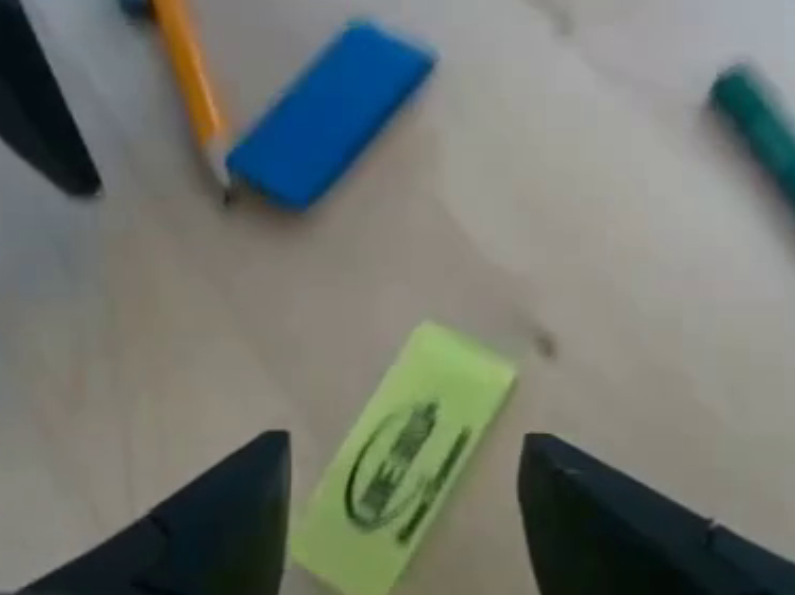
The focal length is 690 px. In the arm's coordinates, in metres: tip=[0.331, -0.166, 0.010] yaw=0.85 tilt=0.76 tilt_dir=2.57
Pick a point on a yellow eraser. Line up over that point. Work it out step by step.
Yellow eraser: at (404, 466)
Spot straight below the gripper: (417, 488)
Gap right in the picture ≈ -0.002 m
Gap up in the picture ≈ 0.004 m
Picture right, in the arm's axes = (cos(yaw), sin(yaw)) = (cos(0.85), sin(0.85)) = (0.660, 0.751)
Picture up, in the arm's axes = (-sin(yaw), cos(yaw)) = (-0.751, 0.660)
Move = gap right × picture right + gap up × picture up = -0.002 × (0.660, 0.751) + 0.004 × (-0.751, 0.660) = (-0.004, 0.001) m
Goal = tip + move = (0.331, -0.166) + (-0.004, 0.001) = (0.327, -0.165) m
Length of the move = √((-0.004)² + 0.001²) = 0.004 m
Lined up before moving (within 0.02 m)? 0.004 < 0.02, so yes
